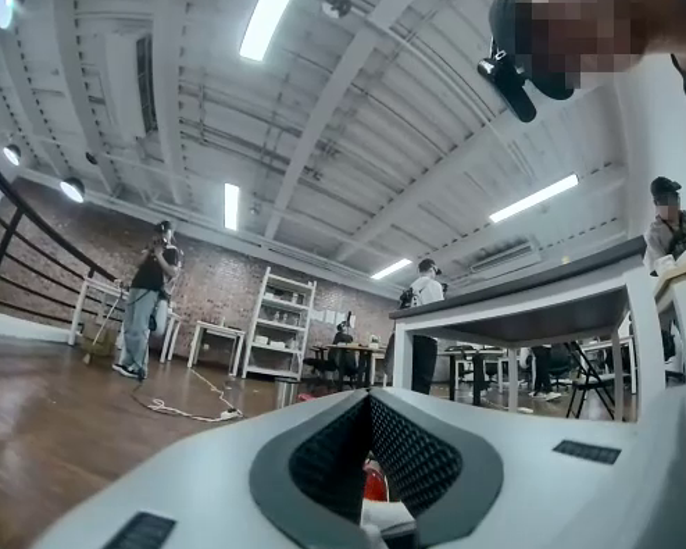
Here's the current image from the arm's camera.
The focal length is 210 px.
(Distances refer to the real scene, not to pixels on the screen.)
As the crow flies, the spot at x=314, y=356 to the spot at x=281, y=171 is 3.63 m.
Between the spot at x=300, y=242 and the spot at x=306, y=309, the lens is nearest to the spot at x=306, y=309.
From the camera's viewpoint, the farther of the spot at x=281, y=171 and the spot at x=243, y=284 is the spot at x=243, y=284.
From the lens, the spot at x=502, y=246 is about 3.76 m away.
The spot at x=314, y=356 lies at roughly 4.40 m from the camera.
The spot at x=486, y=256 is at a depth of 4.21 m.
